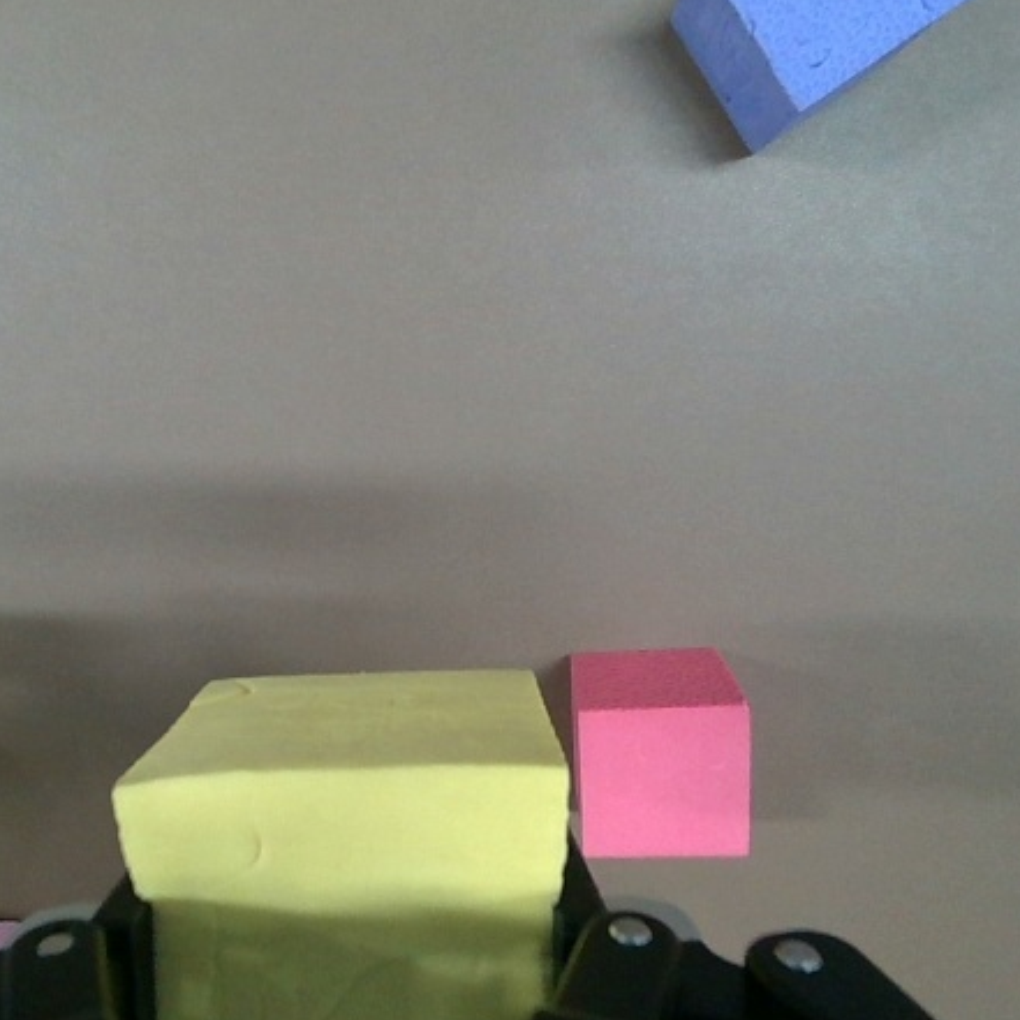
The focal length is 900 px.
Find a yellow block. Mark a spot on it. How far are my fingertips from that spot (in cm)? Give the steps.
Where the fingertips would meet: at (367, 840), depth ≈ 16.4 cm
Yellow block: at (345, 840), depth ≈ 12.1 cm
Ahead = object depth − fingertip depth = 12.1 − 16.4 = -4.3 cm
Right of the fingertips ≈ 0.0 cm
Down from the fingertips ≈ -1.5 cm
Total distance = √(ahead² + right² + down²) = √((-4.3)² + 0.0² + (-1.5)²) = 4.6 cm
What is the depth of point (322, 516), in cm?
37.8
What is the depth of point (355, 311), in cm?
36.0
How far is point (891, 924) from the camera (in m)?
0.38
